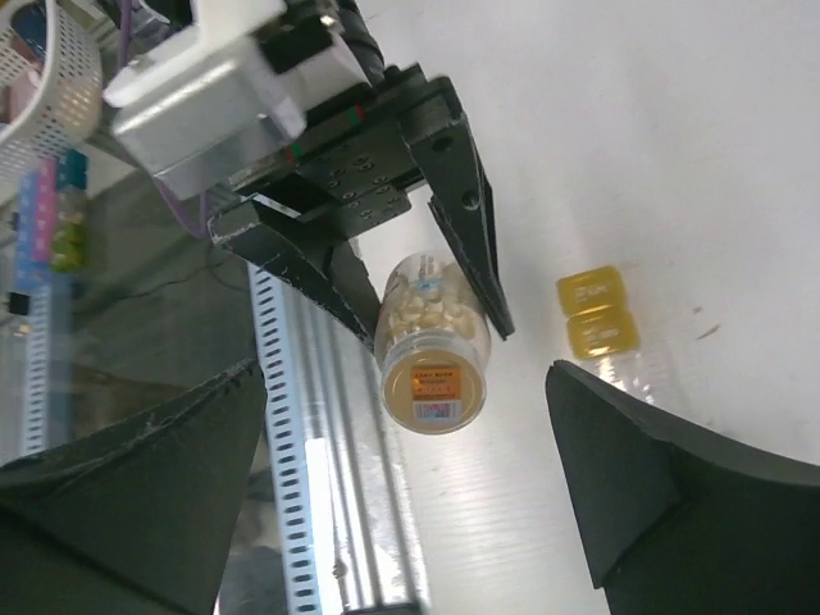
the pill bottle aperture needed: 48 millimeters
